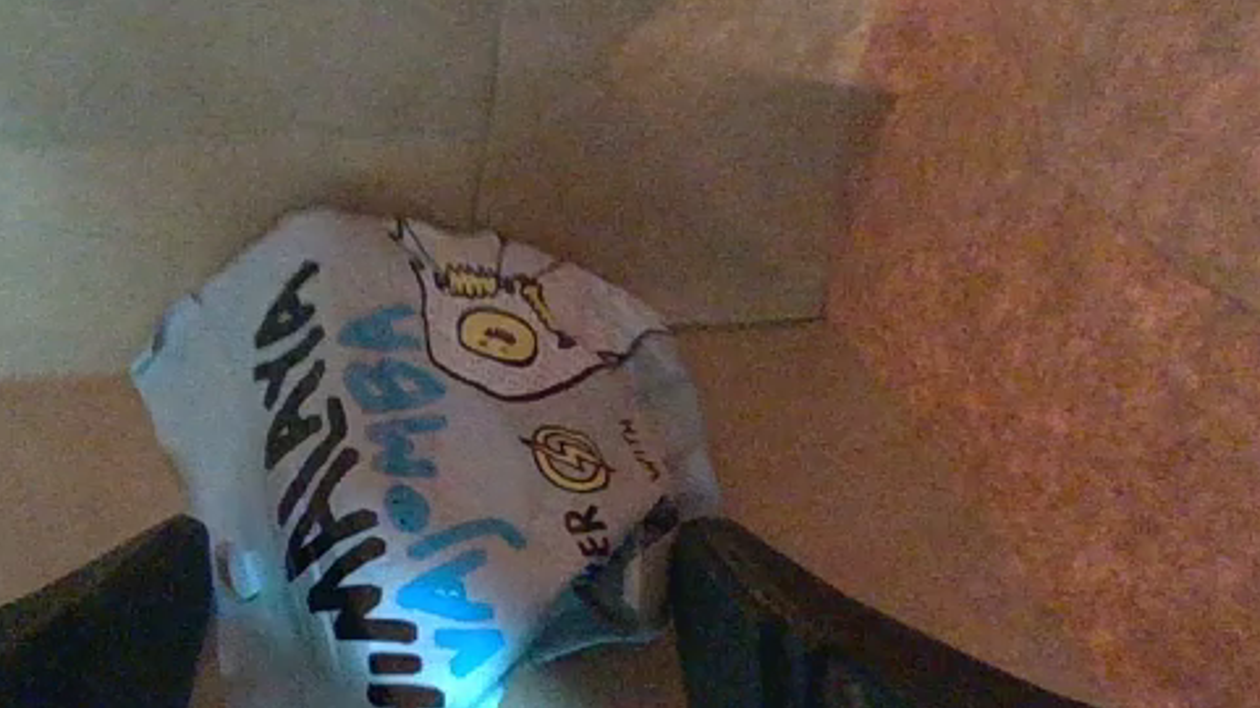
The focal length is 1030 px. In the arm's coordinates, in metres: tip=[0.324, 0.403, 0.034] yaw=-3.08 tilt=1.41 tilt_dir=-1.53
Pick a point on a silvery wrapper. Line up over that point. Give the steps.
Silvery wrapper: pixel (402, 578)
Spot straight below the gripper: (435, 566)
Error right in the picture: about -0.007 m
Error up in the picture: about -0.019 m
Picture right, in the arm's axes = (cos(yaw), sin(yaw)) = (cos(-3.08), sin(-3.08)) = (-0.998, -0.062)
Picture up, in the arm's axes = (-sin(yaw), cos(yaw)) = (0.062, -0.998)
Move = error right * picture right + error up * picture up = -0.007 * (-0.998, -0.062) + (-0.019) * (0.062, -0.998) = (0.006, 0.019) m
Goal = tip + move = (0.324, 0.403) + (0.006, 0.019) = (0.330, 0.422) m
Distance to move = sqrt(0.006^2 + 0.019^2) = 0.01992 m
Already lined up (within 0.02 m)? 0.01992 < 0.02, so yes
